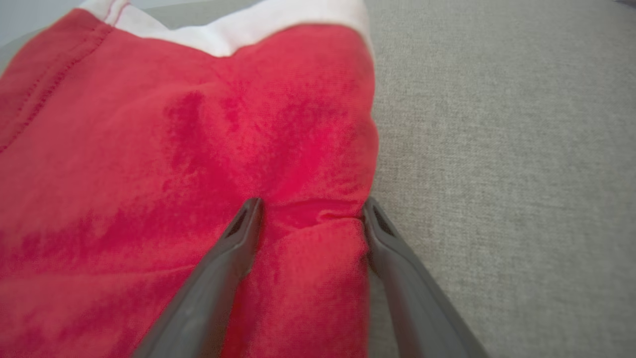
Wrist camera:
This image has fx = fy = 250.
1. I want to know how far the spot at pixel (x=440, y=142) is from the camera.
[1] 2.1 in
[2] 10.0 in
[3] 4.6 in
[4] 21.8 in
[3]
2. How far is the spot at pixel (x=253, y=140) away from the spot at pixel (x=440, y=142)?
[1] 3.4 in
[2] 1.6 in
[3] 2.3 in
[1]
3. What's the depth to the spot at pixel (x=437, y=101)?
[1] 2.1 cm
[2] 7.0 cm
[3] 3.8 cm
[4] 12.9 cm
[4]
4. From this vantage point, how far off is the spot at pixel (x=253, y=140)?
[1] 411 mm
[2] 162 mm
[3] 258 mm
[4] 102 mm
[4]
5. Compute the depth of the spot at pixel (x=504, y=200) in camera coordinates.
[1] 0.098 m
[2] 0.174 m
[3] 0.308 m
[1]
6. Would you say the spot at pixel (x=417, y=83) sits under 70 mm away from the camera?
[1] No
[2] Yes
[1]
